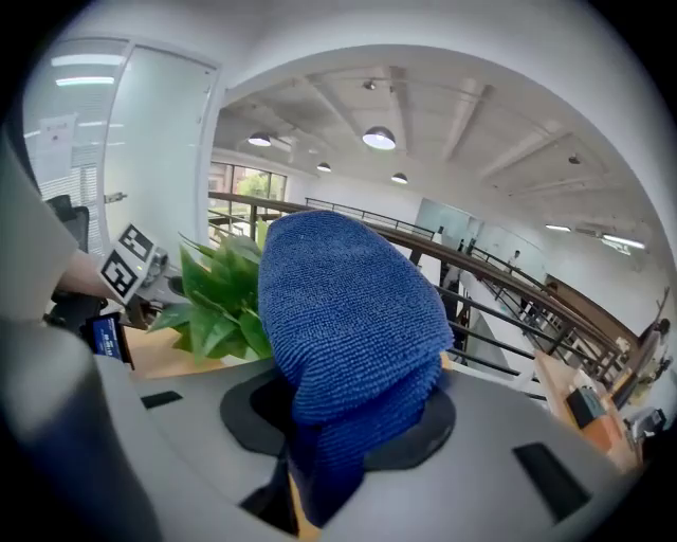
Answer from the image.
I need to know if the cloth is closer than 200 mm to the camera.
Answer: Yes
Find the plant. Give the pixel, then the depth in millimetres.
Answer: (217, 302), 157 mm
